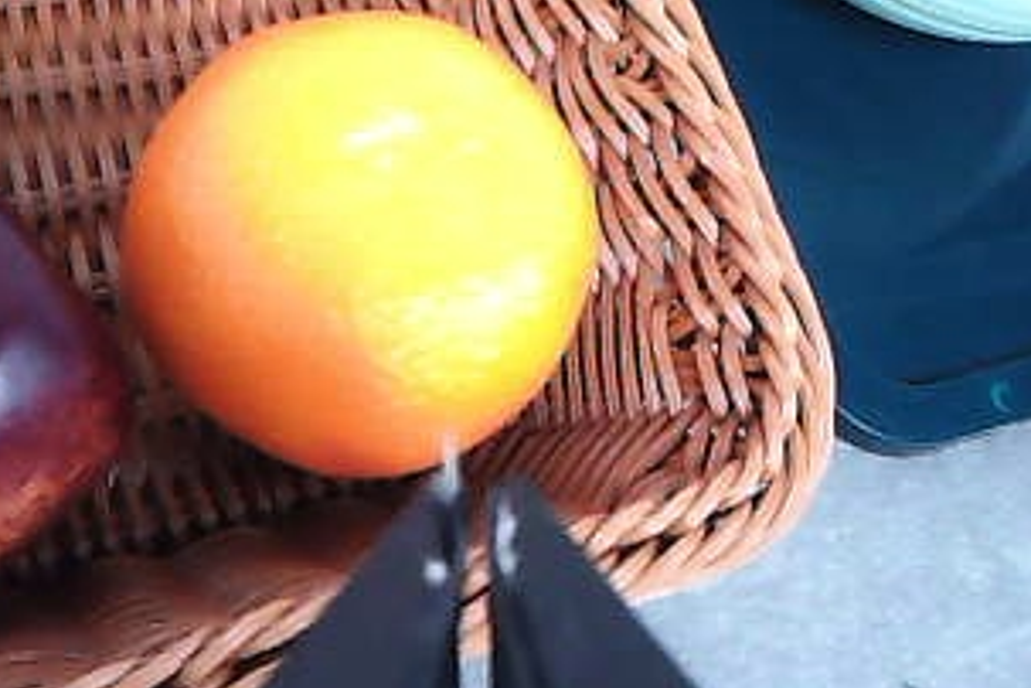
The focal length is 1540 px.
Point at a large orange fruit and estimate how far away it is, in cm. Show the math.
Position in the image: (358, 229)
Endpoints: (197, 78), (522, 403)
Size in pixels = sqrt((522 - 197)**2 + (403 - 78)**2) = 460 px
Actual size ~ 7.3 cm
Distance = focal length * actual size / size in pixels = 1540 * 7.3 / 460 = 24.4 cm
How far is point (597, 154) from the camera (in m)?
0.280
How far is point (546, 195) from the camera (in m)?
0.244
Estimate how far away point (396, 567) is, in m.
0.109
